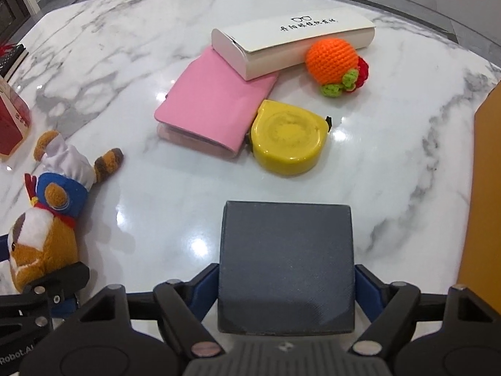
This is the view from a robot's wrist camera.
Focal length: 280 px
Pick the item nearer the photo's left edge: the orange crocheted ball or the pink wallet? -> the pink wallet
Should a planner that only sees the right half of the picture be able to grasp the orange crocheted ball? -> yes
